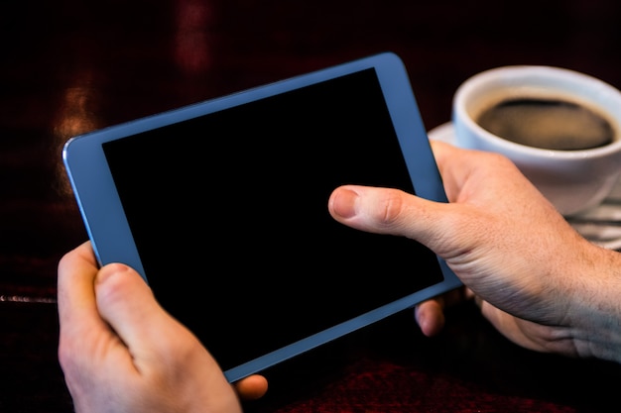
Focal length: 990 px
Measured from the camera, the tablet seen at (x=266, y=210) is 0.530 metres away.
Measured from the camera, the coffee seen at (x=548, y=124) is 0.669 metres away.
The physical width of the tablet seen at (x=266, y=210) comes out to 0.191 metres.
The distance from the coffee seen at (x=548, y=124) to the tablet seen at (x=266, y=210) is 0.238 metres.
Lengthwise, the coffee seen at (x=548, y=124) comes in at around 0.091 metres.
